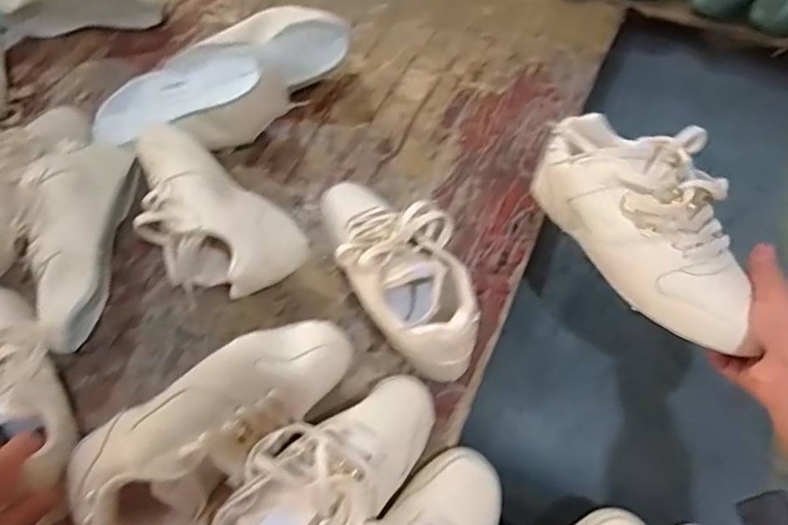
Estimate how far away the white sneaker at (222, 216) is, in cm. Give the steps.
Edges: (135, 141), (296, 270)
Real size parallel to the image plane: about 20.9 cm
Apparent size = sqrt((296 - 135)^2 + (270 - 141)^2) = 206 px
Focal length: about 570 px
Distance = focal length * real size / apparent size = 570 * 20.9 / 206 = 57.8 cm
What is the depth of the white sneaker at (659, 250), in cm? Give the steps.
Edges: (554, 126), (758, 353)
Real size parallel to the image plane: about 25.5 cm
Apparent size = sqrt((758 - 554)^2 + (353 - 126)^2) = 305 px
Distance = focal length * real size / apparent size = 570 * 25.5 / 305 = 47.7 cm
